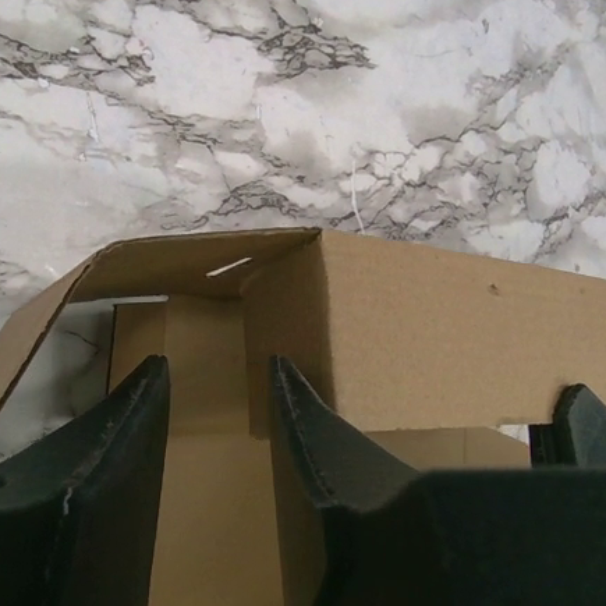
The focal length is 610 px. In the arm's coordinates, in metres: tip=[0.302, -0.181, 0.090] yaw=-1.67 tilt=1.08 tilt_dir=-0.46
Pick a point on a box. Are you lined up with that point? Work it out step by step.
Box: at (439, 340)
Spot straight below the gripper: (102, 363)
Gap right in the image ~ 0.052 m
Gap up in the image ~ 0.007 m
Image right, in the arm's axes = (cos(yaw), sin(yaw)) = (cos(-1.67), sin(-1.67)) = (-0.099, -0.995)
Image up, in the arm's axes = (-sin(yaw), cos(yaw)) = (0.995, -0.099)
Move = gap right * image right + gap up * image up = 0.052 * (-0.099, -0.995) + 0.007 * (0.995, -0.099) = (0.002, -0.052) m
Target = tip + move = (0.302, -0.181) + (0.002, -0.052) = (0.304, -0.233) m
Length of the move = sqrt(0.002**2 + (-0.052)**2) = 0.052 m
Lined up (within 0.02 m)? 0.052 >= 0.02, so no
